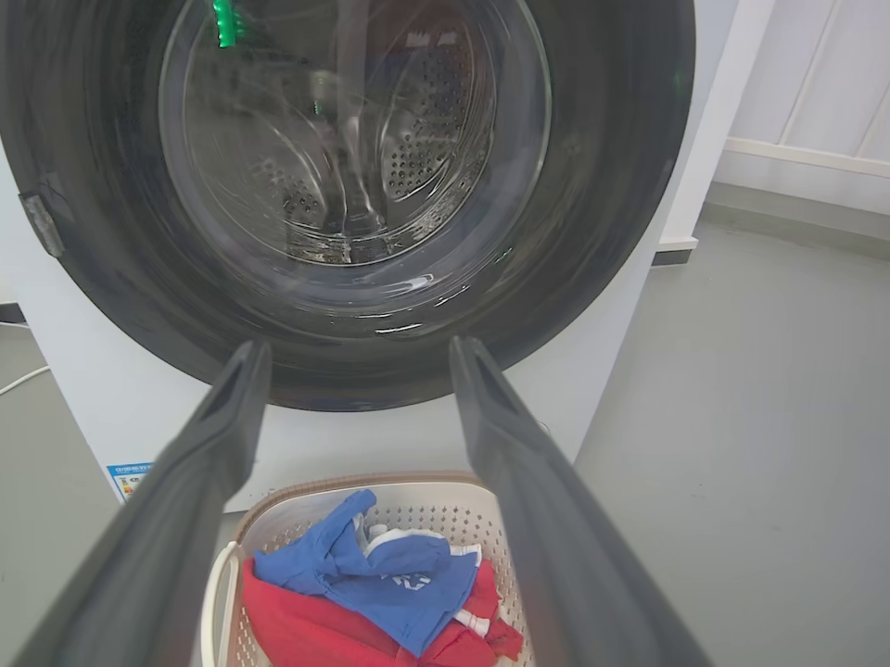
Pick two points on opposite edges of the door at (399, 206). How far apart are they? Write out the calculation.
Real size ≈ 47.7 cm
Edge pixels: (24, 206), (654, 206)
Size in the image = 654 − 24 = 630 px
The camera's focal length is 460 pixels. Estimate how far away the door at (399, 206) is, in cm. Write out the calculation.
Depth = focal length × real size ÷ size in the image = 460 × 47.7 ÷ 630 = 34.8 cm
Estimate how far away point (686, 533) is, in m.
0.595
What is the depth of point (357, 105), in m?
0.384
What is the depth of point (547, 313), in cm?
41.9
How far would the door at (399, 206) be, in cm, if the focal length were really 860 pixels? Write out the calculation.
Depth = focal length × real size ÷ size in the image = 860 × 47.7 ÷ 630 = 65.1 cm
